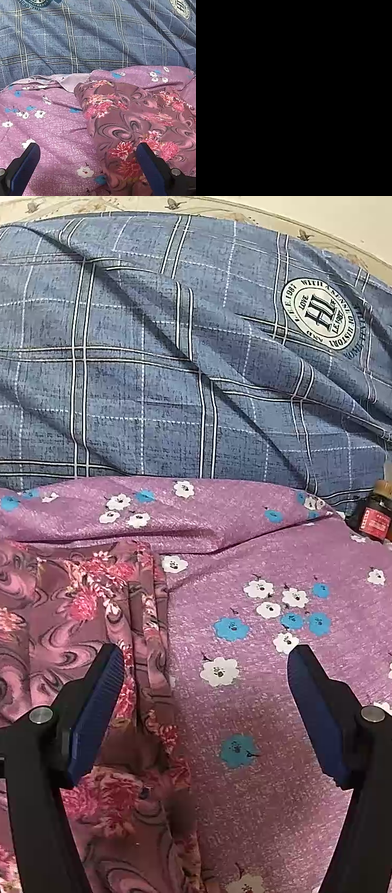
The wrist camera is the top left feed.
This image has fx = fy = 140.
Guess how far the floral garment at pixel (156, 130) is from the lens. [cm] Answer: 14.9
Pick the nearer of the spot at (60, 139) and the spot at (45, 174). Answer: spot at (45, 174)
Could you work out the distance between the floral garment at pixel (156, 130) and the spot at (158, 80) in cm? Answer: 20.5
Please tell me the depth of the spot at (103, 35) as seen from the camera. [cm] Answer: 34.4
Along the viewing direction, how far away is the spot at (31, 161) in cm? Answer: 8.4
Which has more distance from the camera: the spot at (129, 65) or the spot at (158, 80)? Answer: spot at (129, 65)
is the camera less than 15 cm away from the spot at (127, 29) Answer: Nope
